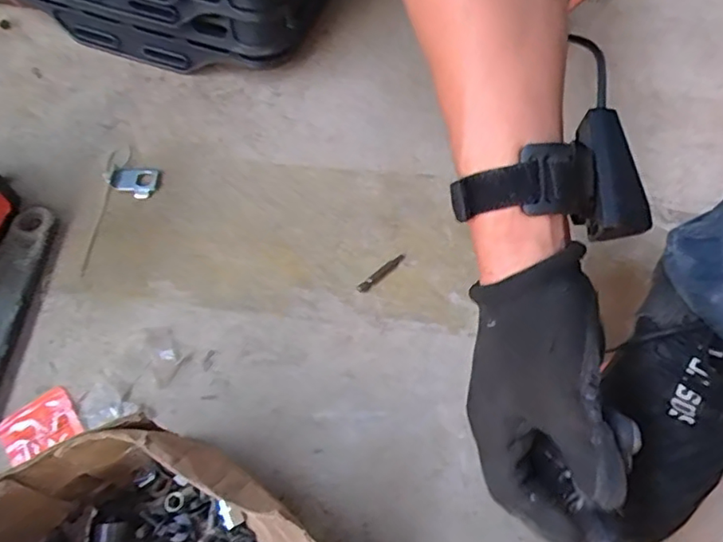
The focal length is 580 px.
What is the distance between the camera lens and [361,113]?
56.2 centimetres

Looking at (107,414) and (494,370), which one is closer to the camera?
(494,370)

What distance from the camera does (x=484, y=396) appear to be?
0.991ft

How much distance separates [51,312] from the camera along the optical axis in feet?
1.514

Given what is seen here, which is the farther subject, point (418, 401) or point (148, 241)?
point (148, 241)

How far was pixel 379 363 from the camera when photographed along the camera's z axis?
0.449 m

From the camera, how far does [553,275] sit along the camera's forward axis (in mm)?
280

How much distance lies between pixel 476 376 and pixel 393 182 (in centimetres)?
25.8

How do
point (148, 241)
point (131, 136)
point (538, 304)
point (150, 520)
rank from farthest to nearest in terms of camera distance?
point (131, 136) > point (148, 241) > point (150, 520) > point (538, 304)

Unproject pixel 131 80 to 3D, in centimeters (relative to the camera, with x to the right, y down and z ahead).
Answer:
(-22.8, -18.9, 58.1)

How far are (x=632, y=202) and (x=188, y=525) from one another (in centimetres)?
34.2

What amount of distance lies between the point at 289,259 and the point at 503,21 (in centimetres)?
27.3

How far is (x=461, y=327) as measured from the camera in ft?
1.501

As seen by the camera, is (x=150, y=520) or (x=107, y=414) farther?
(x=107, y=414)

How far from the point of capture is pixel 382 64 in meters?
0.586

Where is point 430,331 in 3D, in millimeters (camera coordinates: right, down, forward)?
(55, 49, 460)

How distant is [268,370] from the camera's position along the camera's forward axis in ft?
1.451

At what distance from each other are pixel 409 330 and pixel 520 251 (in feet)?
0.640

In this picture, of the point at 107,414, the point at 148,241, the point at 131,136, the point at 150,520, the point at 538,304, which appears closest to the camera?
the point at 538,304

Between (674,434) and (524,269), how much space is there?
0.580 feet

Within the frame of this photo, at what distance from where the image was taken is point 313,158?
53.7cm

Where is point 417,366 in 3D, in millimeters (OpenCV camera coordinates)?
(44, 74, 446)

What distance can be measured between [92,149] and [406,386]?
36.0cm
